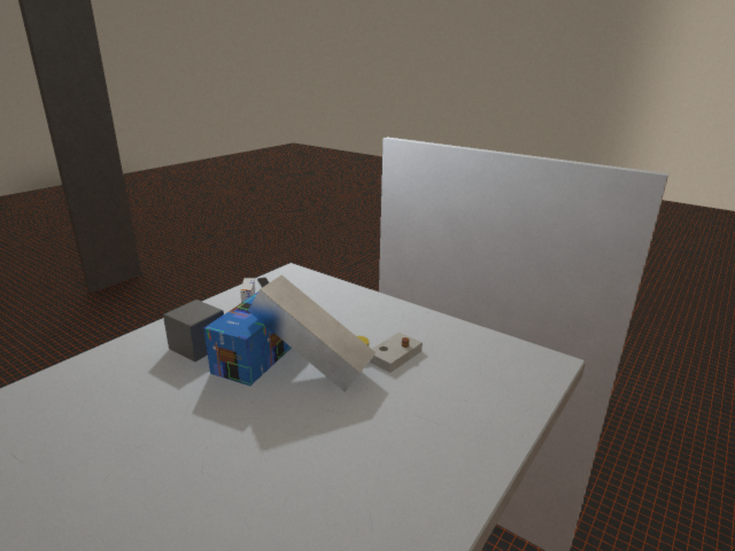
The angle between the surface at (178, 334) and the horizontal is 90 deg.
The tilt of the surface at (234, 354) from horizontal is 90 deg.
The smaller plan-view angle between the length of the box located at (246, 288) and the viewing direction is 6 deg.
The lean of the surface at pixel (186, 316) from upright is 89 deg.
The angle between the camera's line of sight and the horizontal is 24 deg.
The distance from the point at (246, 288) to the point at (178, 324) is 7.0 inches.
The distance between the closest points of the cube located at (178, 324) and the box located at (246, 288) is 4.0 inches.
